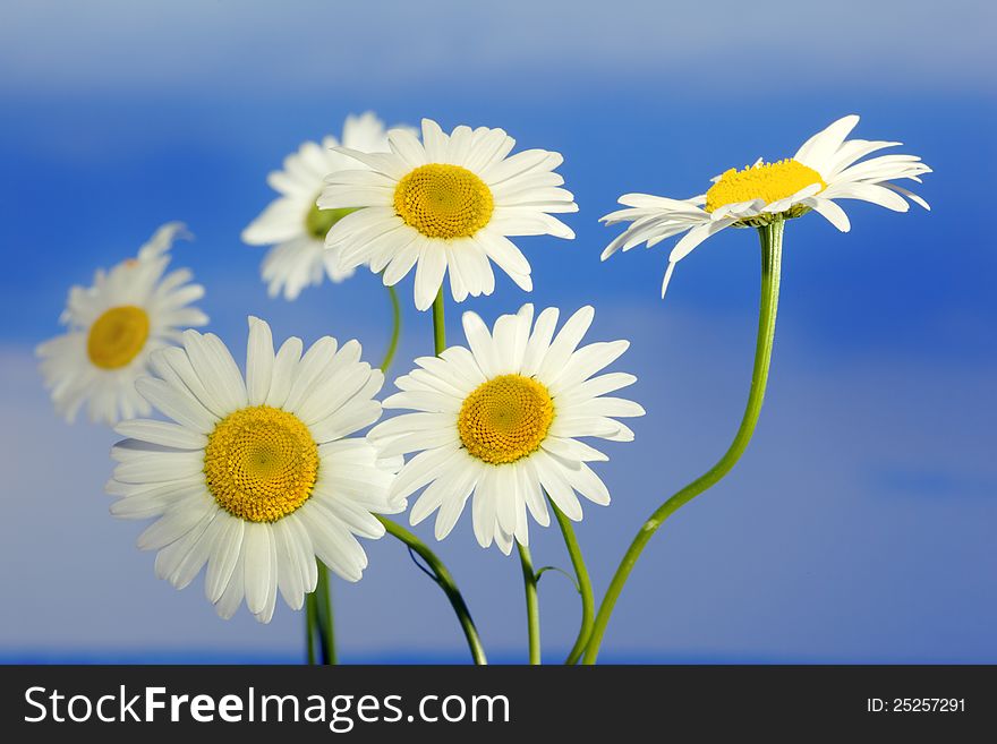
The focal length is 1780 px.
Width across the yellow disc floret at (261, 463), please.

17mm.

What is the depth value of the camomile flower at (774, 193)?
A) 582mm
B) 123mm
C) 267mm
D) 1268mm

C

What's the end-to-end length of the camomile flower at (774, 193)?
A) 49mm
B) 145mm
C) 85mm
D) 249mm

A

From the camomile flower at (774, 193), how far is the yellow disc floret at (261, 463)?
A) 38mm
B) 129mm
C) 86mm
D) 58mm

C

